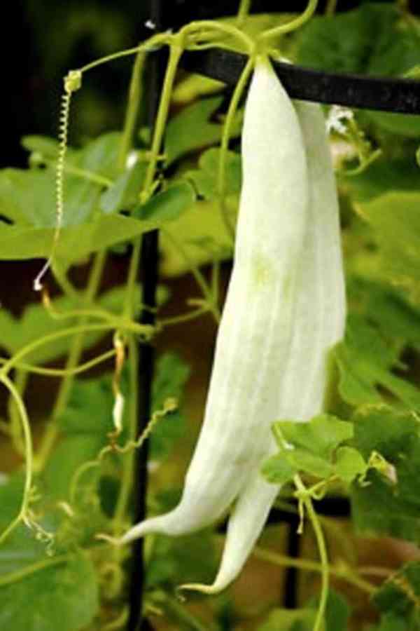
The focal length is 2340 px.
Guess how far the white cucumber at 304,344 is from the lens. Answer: 37 inches
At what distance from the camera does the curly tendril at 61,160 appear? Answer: 37 inches
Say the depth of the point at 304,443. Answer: 36 inches
